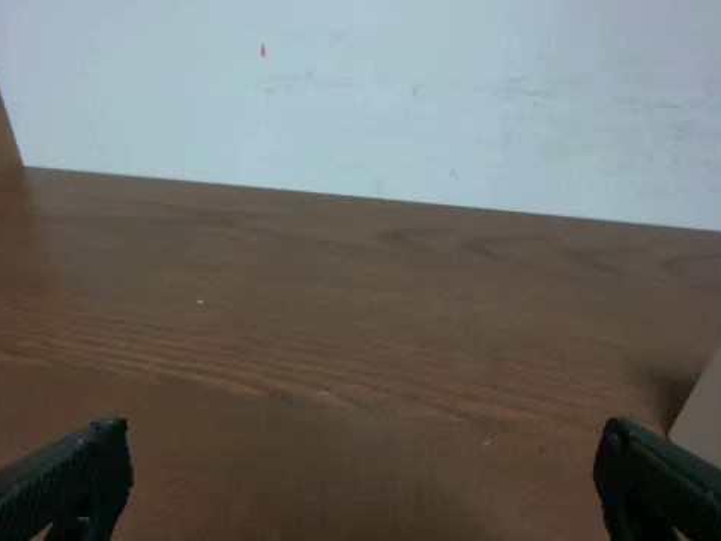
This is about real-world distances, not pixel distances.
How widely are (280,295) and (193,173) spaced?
293 millimetres

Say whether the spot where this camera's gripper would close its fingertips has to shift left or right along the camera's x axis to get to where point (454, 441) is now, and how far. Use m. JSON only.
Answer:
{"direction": "right", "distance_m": 0.060}

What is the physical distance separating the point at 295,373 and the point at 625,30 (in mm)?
465

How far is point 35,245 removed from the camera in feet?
1.578

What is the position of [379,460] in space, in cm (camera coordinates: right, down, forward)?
(1.1, 11.2, 28.7)

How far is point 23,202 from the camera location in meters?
0.569

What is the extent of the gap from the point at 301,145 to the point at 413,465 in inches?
16.54

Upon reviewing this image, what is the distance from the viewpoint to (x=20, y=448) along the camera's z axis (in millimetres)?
281

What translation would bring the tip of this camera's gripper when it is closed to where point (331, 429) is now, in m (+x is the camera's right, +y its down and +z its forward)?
(-0.017, 0.065, 0.210)

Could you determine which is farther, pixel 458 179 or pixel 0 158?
pixel 0 158

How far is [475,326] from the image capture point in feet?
1.321

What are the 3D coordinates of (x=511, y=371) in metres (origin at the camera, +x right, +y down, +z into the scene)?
(0.111, 0.074, 0.358)

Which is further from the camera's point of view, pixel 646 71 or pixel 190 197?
pixel 190 197

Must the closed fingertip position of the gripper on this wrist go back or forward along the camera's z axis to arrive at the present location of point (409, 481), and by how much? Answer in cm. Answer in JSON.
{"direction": "forward", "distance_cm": 18.0}

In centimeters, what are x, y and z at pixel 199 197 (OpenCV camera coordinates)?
(-19.9, -9.0, 59.9)

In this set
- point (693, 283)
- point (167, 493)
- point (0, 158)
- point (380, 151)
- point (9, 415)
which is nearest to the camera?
point (167, 493)

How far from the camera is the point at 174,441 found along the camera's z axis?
0.291 m

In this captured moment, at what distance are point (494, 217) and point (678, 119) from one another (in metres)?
0.215

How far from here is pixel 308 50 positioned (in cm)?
53.8

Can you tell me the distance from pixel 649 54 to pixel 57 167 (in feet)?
2.400

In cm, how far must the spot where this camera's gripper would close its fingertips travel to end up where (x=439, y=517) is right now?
19.4

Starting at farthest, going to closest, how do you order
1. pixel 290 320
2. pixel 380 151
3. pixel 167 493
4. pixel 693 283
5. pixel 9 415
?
pixel 380 151, pixel 693 283, pixel 290 320, pixel 9 415, pixel 167 493

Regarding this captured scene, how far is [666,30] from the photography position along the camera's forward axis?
48.3 cm

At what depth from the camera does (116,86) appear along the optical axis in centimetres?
59.1

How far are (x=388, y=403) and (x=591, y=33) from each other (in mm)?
427

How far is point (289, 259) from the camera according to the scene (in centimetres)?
48.0

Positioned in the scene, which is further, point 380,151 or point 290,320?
point 380,151
